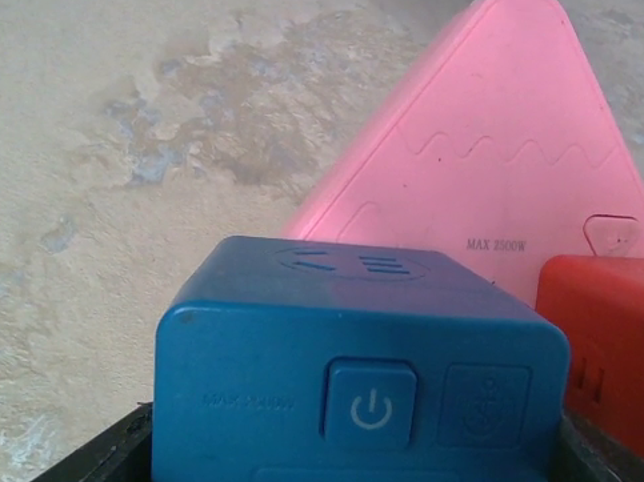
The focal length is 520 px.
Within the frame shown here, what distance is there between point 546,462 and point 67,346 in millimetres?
157

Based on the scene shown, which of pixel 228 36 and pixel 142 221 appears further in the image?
pixel 228 36

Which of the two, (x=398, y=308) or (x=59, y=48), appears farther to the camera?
(x=59, y=48)

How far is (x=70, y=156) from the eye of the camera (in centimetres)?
20.8

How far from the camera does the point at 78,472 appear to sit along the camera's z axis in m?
0.072

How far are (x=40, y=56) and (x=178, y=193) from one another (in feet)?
0.282

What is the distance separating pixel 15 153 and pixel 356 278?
0.565 ft

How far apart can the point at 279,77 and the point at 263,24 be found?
34 mm

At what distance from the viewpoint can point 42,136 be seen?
20.9 centimetres

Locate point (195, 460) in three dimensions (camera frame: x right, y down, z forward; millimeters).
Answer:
(-17, 30, 72)

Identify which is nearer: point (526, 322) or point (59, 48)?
point (526, 322)

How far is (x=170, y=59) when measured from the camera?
23.8cm

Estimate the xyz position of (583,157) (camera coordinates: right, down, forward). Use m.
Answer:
(0.066, -0.021, 0.128)

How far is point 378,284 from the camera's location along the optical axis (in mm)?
87

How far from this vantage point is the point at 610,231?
132 mm

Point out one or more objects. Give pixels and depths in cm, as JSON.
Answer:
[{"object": "blue cube", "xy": [359, 401], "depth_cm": 7.0}, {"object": "pink triangular block", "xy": [492, 161], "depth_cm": 12.6}]

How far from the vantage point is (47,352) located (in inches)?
6.92

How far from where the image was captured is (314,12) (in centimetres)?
26.9
